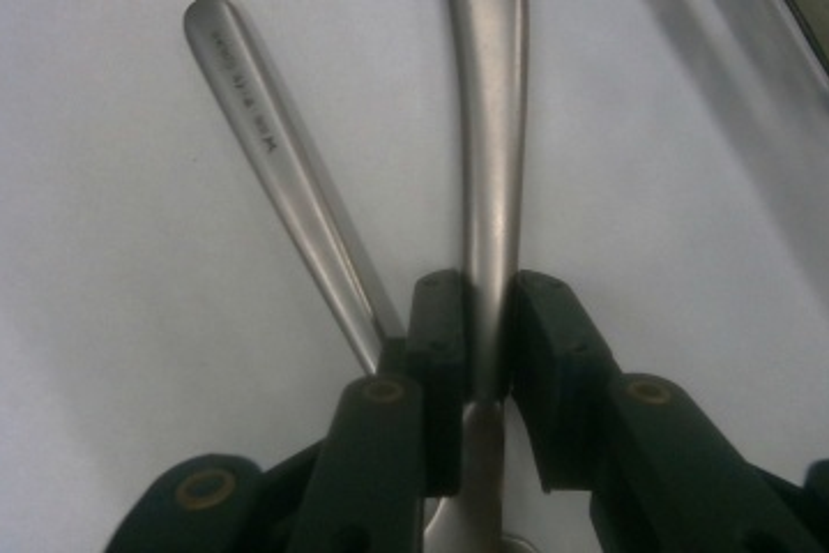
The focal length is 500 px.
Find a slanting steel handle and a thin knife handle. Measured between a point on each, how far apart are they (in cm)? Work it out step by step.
Slanting steel handle: pixel (226, 51), depth: about 11.0 cm
Thin knife handle: pixel (493, 56), depth: about 9.0 cm
Difference in the image plane: about 5.8 cm
Depth difference = 11.0 - 9.0 = 2.0 cm
Distance = sqrt(difference in the image plane^2 + depth difference^2) = sqrt(5.8^2 + 2.0^2) = 6.1 cm
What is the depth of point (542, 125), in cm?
11.0
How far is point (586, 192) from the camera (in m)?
0.110
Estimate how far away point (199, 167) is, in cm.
11.2
